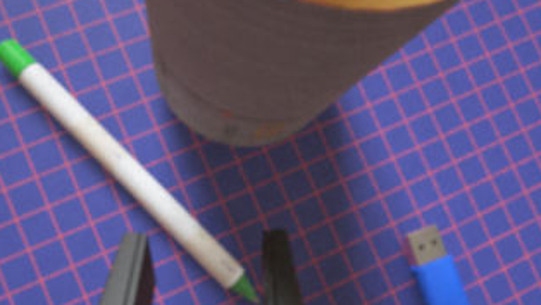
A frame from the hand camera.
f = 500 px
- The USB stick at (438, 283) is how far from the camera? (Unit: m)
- The camera is 0.179 m from the USB stick at (438, 283).
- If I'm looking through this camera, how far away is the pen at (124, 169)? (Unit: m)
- Its depth is about 0.164 m.
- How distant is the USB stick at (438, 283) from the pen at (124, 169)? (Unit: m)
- Just about 0.117 m.
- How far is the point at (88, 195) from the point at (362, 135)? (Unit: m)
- ~0.103 m
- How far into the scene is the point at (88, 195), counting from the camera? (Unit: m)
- Approximately 0.169 m.
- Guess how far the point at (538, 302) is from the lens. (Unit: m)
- Depth: 0.195 m.
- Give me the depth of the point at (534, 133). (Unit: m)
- I'd estimate 0.206 m.
